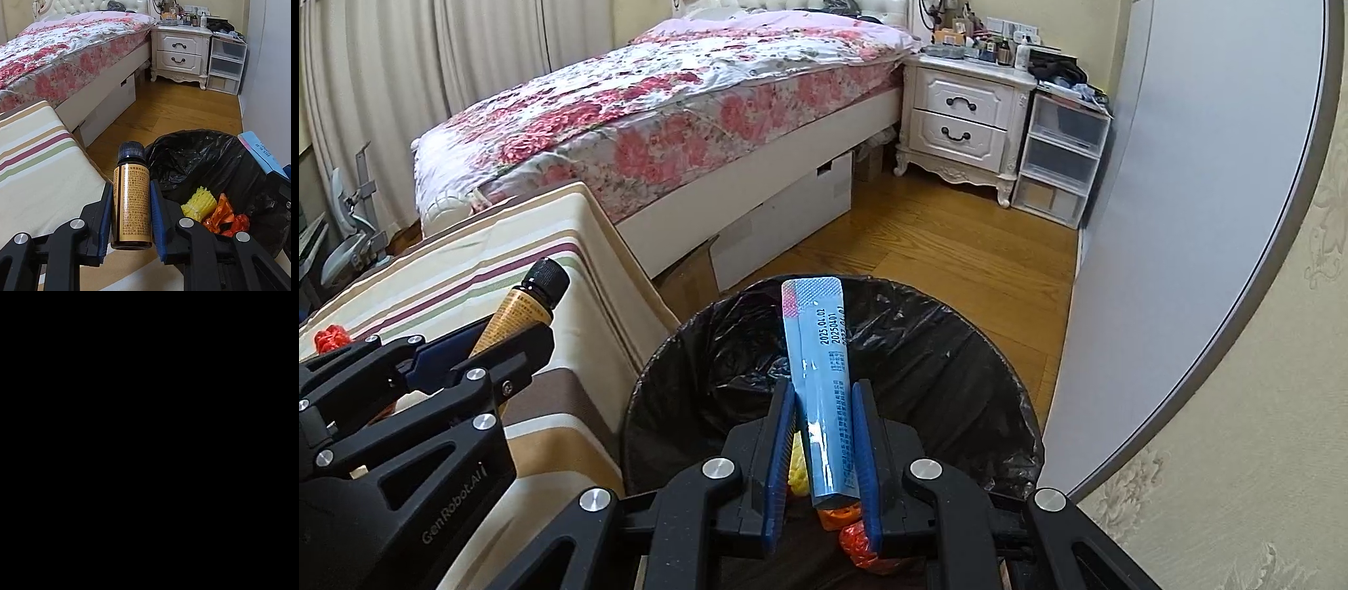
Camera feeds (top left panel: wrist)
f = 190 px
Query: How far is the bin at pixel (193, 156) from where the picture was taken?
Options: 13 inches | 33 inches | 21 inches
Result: 13 inches
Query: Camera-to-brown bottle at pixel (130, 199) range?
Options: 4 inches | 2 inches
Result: 4 inches
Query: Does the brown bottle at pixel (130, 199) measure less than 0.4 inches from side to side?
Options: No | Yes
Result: No
